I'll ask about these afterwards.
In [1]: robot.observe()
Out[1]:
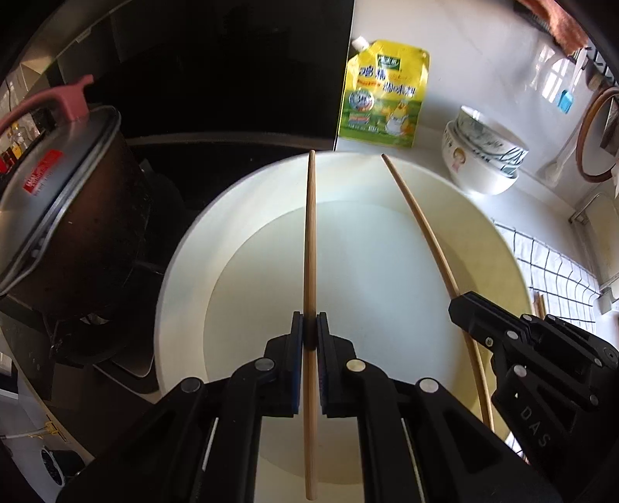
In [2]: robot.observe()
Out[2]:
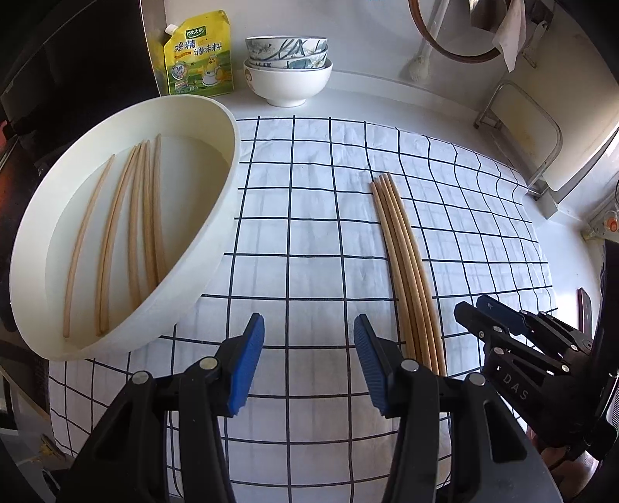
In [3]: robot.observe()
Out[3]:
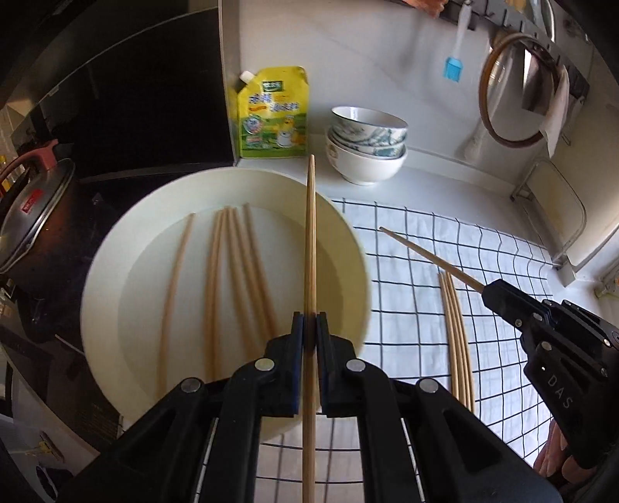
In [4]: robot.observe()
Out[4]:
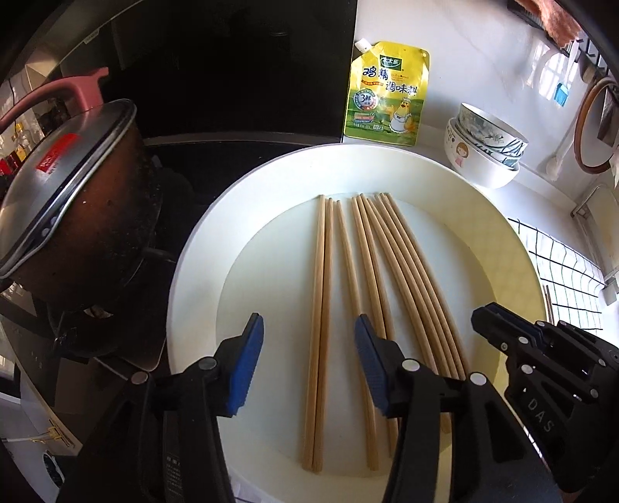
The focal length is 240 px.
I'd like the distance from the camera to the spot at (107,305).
~0.148 metres.

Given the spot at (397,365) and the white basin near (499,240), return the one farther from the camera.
The white basin near (499,240).

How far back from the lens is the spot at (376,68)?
~0.254 metres.

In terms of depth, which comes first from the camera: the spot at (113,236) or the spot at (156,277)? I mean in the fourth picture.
The spot at (113,236).

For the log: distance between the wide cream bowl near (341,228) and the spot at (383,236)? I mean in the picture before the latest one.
~0.109 metres.

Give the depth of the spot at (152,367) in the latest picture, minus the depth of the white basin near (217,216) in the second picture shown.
0.038 metres.

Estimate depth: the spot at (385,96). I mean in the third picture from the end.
~0.375 metres.

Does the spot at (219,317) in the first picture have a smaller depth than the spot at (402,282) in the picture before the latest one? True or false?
True.

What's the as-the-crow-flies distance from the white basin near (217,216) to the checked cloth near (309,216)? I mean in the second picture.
~0.113 metres.

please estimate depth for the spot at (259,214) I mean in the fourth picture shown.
~0.201 metres.

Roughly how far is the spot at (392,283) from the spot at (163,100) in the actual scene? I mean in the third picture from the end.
~0.319 metres.

